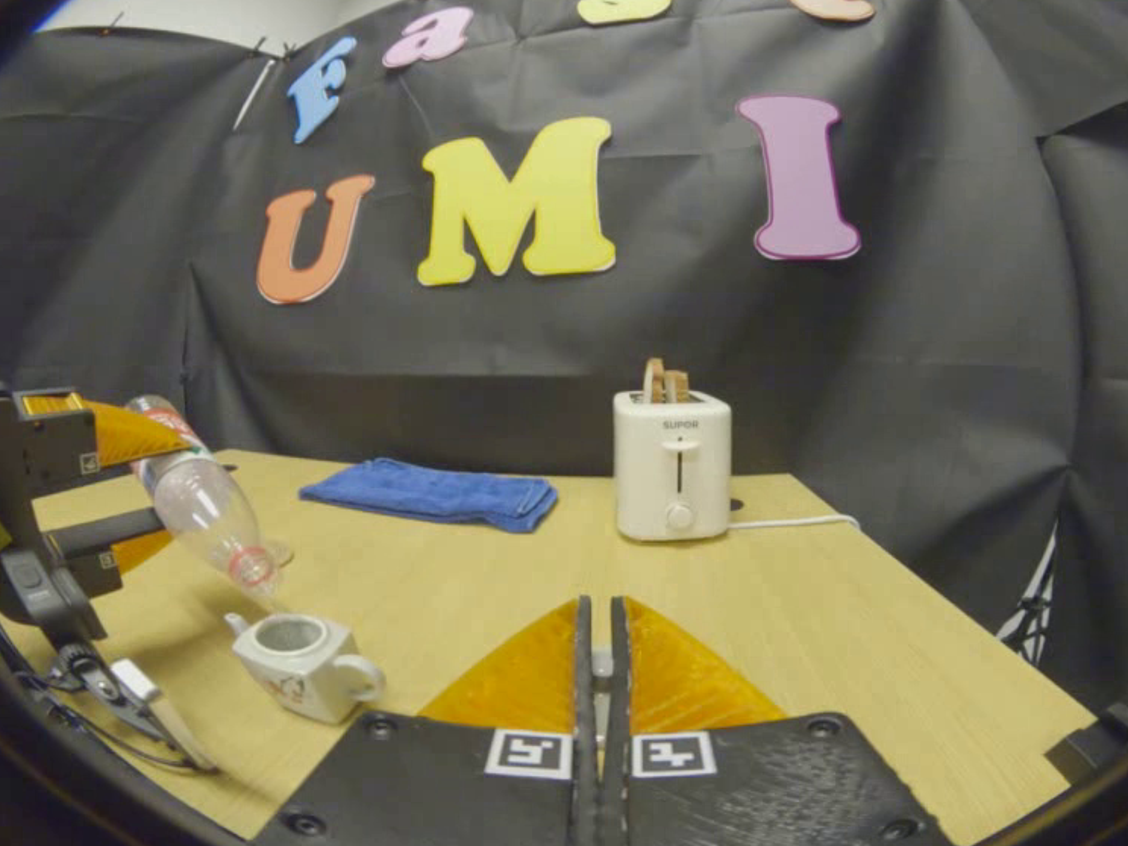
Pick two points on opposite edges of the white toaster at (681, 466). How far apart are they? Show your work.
Real size ≈ 12.1 cm
Edge pixels: (614, 466), (730, 466)
Size in the image = 730 - 614 = 116 px
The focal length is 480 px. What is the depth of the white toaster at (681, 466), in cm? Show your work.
Distance = focal length · real size / size in the image = 480 · 12.1 / 116 = 50.1 cm
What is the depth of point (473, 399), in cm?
76.1
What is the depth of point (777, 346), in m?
0.662
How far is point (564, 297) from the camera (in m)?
0.734
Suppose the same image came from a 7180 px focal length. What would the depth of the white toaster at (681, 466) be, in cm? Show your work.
Distance = focal length · real size / size in the image = 7180 · 12.1 / 116 = 748.9 cm
